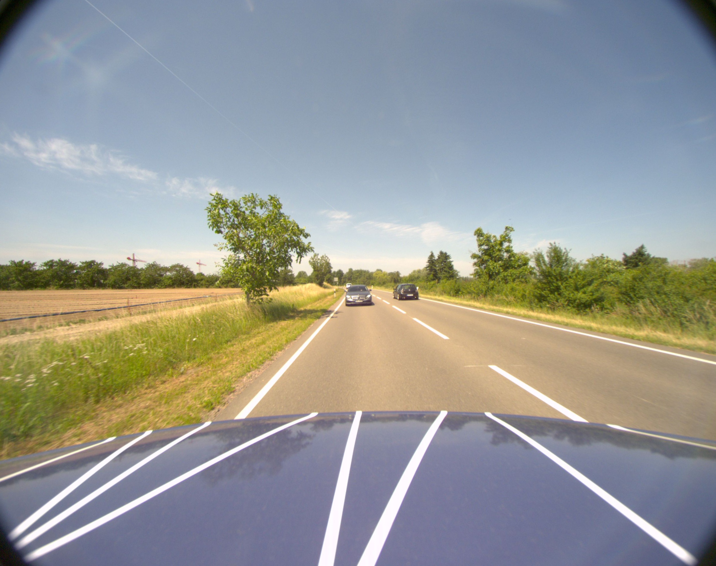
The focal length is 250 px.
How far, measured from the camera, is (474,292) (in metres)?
20.1

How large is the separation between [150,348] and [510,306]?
15.5m

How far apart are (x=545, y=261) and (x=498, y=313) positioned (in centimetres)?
318

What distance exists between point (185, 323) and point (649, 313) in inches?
563

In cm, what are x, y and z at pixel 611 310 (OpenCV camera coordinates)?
(1056, 104, 1052)

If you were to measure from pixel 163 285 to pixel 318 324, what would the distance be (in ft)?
211

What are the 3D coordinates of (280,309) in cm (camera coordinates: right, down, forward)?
(-424, 126, 1353)

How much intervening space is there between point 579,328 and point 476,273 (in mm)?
13645

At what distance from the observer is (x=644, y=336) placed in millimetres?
7124

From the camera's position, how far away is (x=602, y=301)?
10.8 meters

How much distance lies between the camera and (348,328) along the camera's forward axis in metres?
9.38

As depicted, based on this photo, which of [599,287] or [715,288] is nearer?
[715,288]

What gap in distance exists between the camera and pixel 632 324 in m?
9.37

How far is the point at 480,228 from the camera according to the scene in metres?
20.8

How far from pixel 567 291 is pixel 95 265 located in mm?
77736

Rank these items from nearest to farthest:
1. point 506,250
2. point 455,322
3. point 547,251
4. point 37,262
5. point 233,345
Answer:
1. point 233,345
2. point 455,322
3. point 547,251
4. point 506,250
5. point 37,262

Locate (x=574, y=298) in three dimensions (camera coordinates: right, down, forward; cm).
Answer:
(926, 54, 1081)

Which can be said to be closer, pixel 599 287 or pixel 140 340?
pixel 140 340

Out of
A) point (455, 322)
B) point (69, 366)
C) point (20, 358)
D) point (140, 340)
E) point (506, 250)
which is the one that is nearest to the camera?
point (69, 366)

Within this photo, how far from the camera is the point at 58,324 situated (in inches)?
402

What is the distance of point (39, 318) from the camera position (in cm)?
1167

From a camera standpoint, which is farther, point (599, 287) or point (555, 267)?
point (555, 267)

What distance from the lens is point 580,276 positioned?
1103cm
